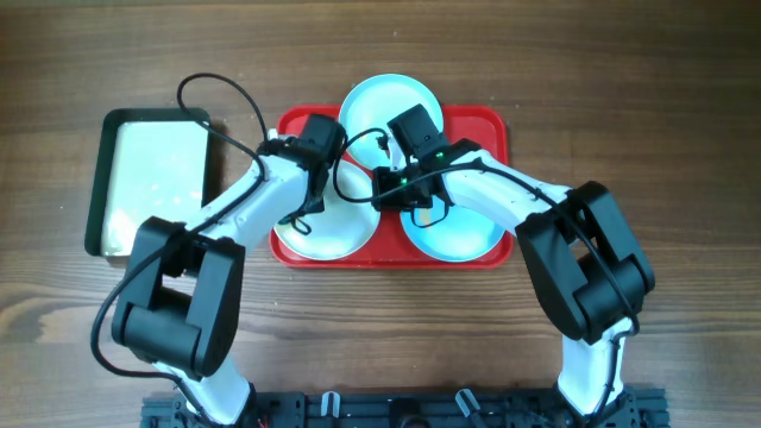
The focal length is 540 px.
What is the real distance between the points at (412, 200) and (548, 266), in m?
0.355
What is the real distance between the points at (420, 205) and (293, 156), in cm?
28.2
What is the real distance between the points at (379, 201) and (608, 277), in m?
0.392
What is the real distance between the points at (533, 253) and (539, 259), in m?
0.008
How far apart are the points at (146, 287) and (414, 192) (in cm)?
42.9
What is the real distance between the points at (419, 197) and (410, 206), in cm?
4.4
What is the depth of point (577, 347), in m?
0.574
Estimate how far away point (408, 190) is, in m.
0.806
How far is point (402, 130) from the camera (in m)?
0.756
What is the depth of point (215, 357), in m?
0.477
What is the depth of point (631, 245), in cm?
50.3
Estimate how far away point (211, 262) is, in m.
0.452
